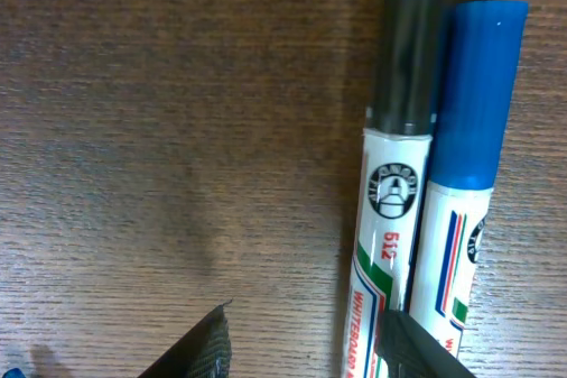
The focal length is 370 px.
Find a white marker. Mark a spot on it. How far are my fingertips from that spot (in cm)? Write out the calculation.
Where the fingertips would meet: at (308, 328), depth: about 9.5 cm
White marker: at (488, 21), depth: about 7.0 cm
Ahead = object depth - fingertip depth = 7.0 - 9.5 = -2.5 cm
Right of the fingertips: about 3.5 cm
Down from the fingertips: about -6.9 cm
Total distance = sqrt(ahead^2 + right^2 + down^2) = sqrt((-2.5)^2 + 3.5^2 + (-6.9)^2) = 8.1 cm
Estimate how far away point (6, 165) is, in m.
0.098
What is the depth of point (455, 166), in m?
0.081
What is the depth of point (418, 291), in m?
0.094
